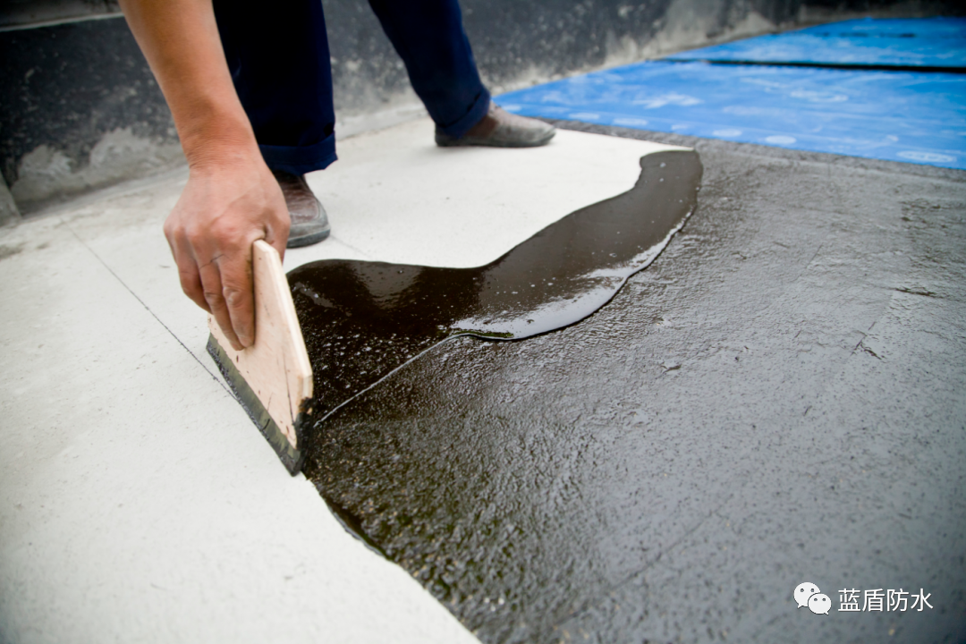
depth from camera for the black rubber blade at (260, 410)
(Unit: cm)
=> 51.8
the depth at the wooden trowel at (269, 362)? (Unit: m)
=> 0.471
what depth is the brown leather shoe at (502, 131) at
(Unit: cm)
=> 115.2
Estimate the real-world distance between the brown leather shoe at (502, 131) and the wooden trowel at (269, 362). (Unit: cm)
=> 80.5
